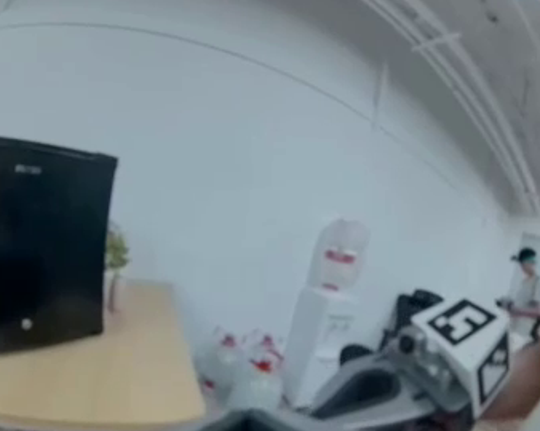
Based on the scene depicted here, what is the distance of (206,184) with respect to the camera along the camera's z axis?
1333 millimetres

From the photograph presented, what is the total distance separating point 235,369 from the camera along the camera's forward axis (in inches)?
44.18

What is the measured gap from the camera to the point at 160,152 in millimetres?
1239

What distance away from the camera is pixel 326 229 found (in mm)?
1599

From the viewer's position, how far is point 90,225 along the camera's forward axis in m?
0.487

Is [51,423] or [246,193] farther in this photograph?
[246,193]

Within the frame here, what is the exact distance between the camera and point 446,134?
2.255m

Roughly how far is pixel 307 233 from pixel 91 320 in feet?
4.335

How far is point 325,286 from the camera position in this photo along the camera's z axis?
1.475 meters

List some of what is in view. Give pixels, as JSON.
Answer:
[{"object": "fridge", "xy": [18, 243]}]

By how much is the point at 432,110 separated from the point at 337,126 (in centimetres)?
123.6

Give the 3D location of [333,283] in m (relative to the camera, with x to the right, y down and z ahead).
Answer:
(0.404, 0.411, 1.462)

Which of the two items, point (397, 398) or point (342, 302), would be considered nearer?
point (397, 398)

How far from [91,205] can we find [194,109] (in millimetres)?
995

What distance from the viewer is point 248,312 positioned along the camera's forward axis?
4.662 feet

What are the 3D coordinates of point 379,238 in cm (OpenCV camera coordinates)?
(86.6, 15.1, 186.5)

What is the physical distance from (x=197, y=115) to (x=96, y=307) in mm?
1134
